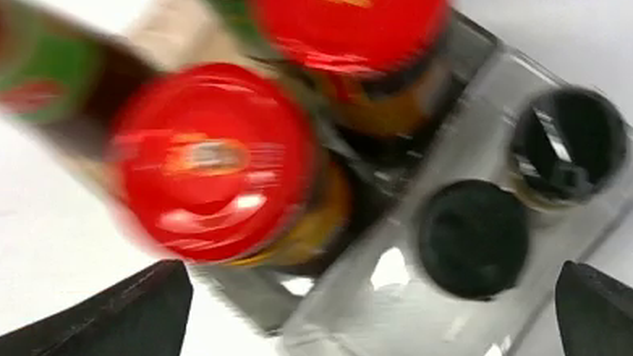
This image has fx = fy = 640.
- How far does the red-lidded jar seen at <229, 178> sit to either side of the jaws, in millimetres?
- Best guess: 44 mm to the left.
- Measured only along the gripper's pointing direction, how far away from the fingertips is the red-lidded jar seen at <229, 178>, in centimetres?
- 5.0 cm in the pointing direction.
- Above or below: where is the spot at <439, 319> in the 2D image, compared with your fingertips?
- In the 2D image, the spot at <439, 319> is below the fingertips.
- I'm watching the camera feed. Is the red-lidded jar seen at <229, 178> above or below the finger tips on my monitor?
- In the photo, the red-lidded jar seen at <229, 178> is above the finger tips.
